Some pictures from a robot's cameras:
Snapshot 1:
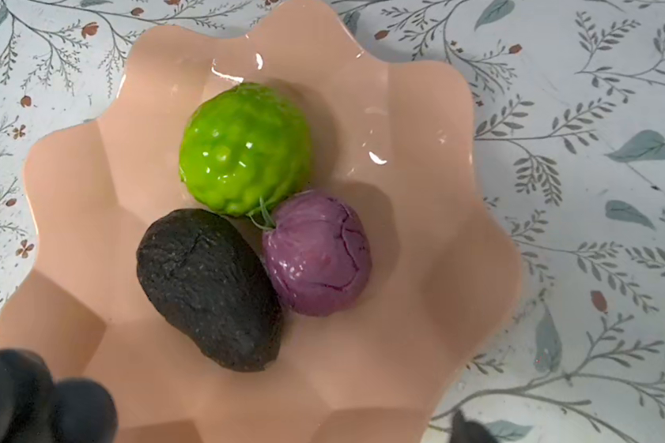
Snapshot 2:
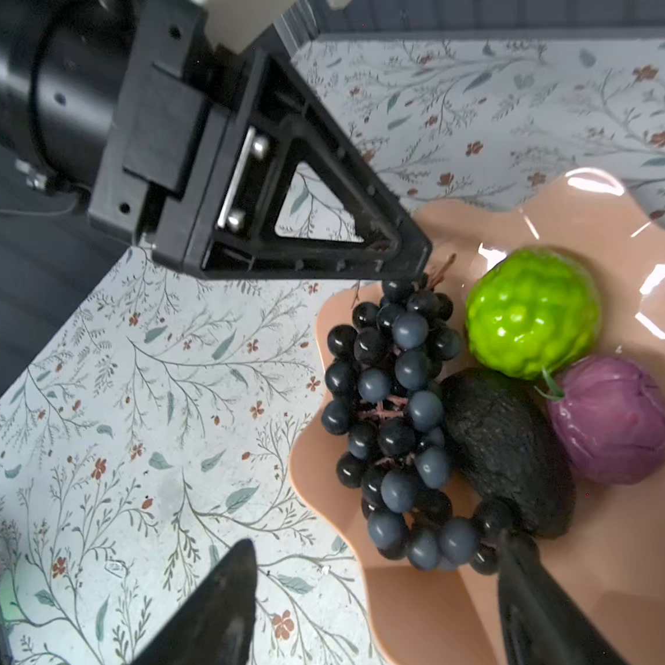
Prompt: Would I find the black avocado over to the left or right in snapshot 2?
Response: right

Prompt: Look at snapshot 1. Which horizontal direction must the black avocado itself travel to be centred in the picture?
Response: right

